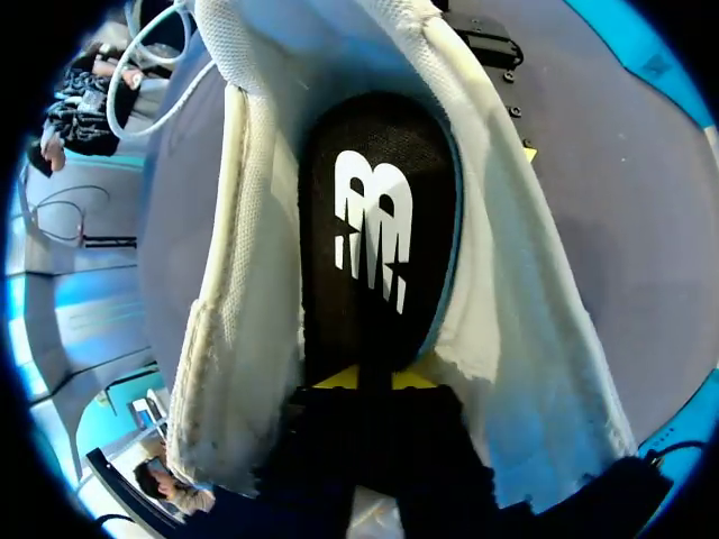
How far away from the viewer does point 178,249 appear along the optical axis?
6.94 inches

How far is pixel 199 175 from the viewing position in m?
0.16

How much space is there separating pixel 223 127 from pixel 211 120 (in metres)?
0.03

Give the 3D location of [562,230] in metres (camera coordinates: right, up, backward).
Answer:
(0.104, 0.025, -0.099)

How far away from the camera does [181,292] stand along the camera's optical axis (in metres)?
0.18

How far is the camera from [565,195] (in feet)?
0.31

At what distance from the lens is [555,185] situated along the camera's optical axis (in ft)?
0.32

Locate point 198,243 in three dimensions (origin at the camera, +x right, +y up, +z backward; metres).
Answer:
(-0.156, 0.029, -0.165)

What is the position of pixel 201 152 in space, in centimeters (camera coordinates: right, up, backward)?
(-16.8, 12.1, -15.9)

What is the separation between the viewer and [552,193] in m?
0.10

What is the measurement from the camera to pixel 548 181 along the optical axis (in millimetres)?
98

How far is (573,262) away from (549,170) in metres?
0.05

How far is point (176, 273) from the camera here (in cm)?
17.9

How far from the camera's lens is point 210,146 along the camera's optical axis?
0.15 metres

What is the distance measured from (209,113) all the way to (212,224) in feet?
0.43
